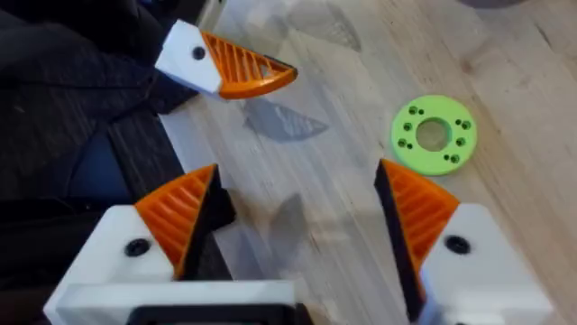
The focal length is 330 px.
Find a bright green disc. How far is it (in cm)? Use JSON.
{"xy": [434, 107], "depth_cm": 36.4}
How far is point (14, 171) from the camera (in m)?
1.557
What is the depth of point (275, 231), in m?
0.407
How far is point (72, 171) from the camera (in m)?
1.485
